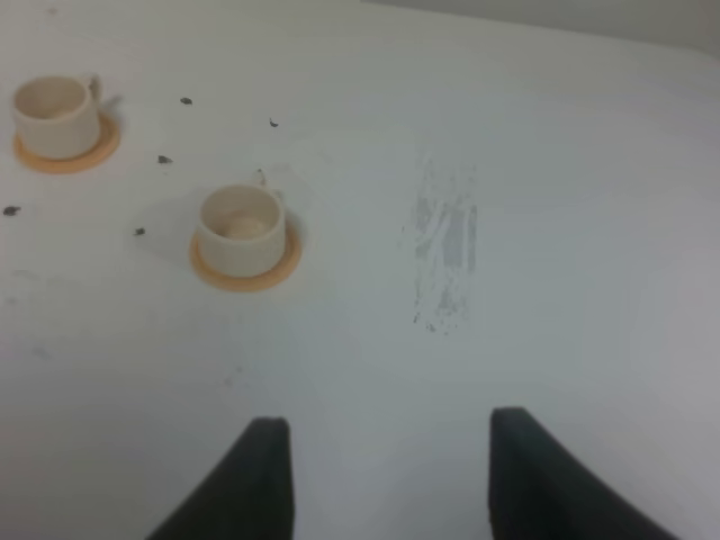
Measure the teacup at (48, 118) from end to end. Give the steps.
Physical size ≈ 5.6 cm
Edge pixels: (15, 120), (98, 116)
Size in the image = sqrt((98 - 15)^2 + (120 - 116)^2) = 83 px
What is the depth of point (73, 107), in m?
0.516
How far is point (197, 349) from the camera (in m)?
0.419
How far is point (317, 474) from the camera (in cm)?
37.4
